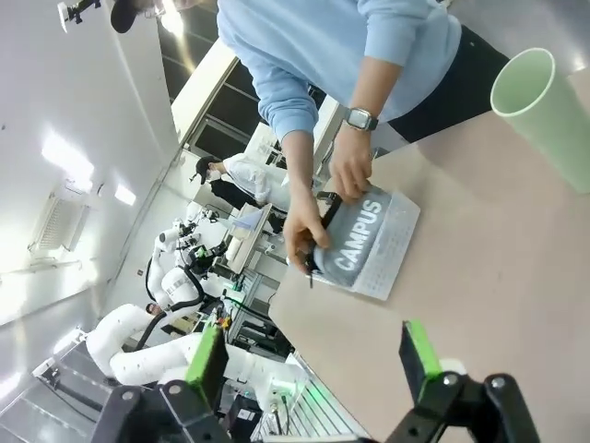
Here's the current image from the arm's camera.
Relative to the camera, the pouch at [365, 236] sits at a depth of 60 centimeters.
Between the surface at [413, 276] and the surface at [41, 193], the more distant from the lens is the surface at [41, 193].
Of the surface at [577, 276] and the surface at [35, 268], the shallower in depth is the surface at [577, 276].
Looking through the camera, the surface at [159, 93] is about 406 centimeters away.
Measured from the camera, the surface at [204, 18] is 425 centimeters away.
